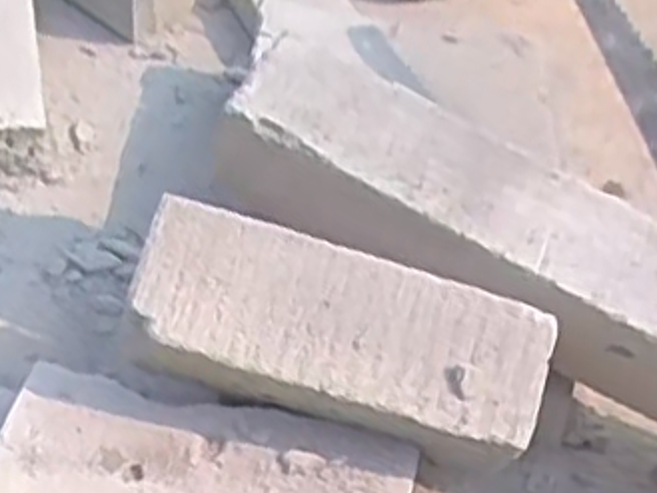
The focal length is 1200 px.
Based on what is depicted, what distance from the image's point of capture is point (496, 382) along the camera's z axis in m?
0.562

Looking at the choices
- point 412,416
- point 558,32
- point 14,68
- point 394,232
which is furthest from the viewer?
point 558,32

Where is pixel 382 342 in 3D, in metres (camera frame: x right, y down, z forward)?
(0.026, 0.045, 0.566)

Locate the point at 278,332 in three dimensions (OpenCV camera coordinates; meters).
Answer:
(-0.023, 0.040, 0.562)

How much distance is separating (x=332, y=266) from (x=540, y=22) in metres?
0.514

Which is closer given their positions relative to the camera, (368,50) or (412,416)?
(412,416)

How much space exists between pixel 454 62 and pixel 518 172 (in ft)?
0.805

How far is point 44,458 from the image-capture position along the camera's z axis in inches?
22.35

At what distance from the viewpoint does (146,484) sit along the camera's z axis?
1.849ft

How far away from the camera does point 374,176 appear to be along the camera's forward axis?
0.621m

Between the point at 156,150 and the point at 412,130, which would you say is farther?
the point at 156,150

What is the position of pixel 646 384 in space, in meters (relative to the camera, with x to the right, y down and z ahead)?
(0.165, 0.071, 0.617)

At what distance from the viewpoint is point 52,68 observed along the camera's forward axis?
91.4 centimetres

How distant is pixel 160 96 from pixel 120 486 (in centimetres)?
41.1

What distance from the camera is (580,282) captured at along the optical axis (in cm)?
60.4

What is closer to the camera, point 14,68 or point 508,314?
point 508,314

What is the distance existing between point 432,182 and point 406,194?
0.053 ft

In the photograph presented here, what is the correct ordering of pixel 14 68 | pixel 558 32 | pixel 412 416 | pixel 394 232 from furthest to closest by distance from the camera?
pixel 558 32 > pixel 14 68 > pixel 394 232 > pixel 412 416

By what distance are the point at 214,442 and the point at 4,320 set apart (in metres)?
0.208

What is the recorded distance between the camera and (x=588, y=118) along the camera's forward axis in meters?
0.891

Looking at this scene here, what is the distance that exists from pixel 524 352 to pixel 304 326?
105mm

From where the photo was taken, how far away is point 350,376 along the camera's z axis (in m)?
0.558

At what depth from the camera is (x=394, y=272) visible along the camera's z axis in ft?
1.891
